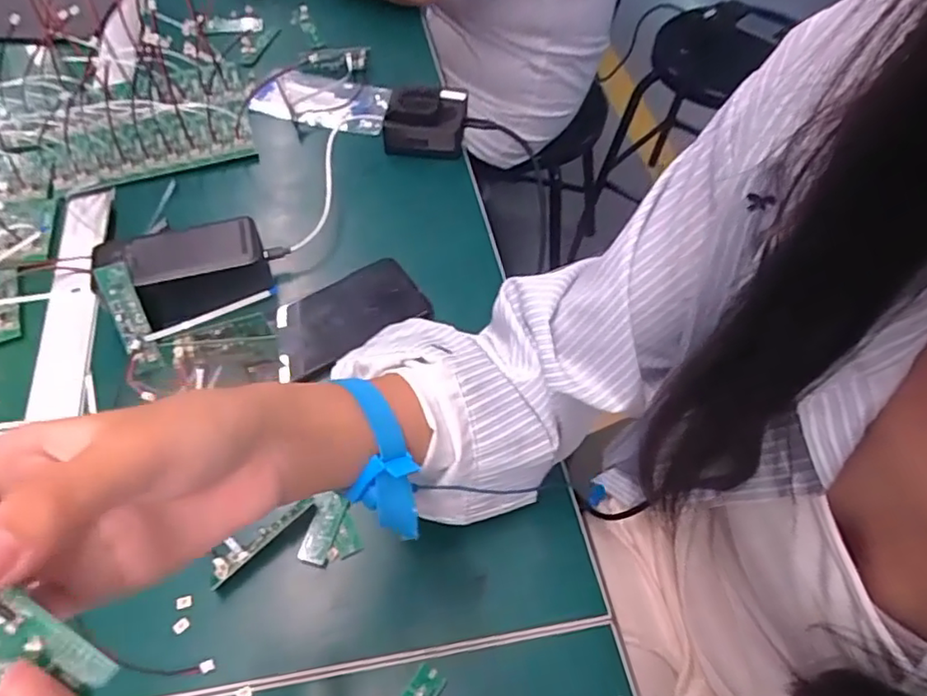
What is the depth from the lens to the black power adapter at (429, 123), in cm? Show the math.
Edge pixels: (383, 123), (464, 123)
Real span across the line of sight ~ 8.2 cm
Apparent span = 464 - 383 = 81 px
Focal length ~ 610 px
Distance = focal length * real span / apparent span = 610 * 8.2 / 81 = 61.8 cm
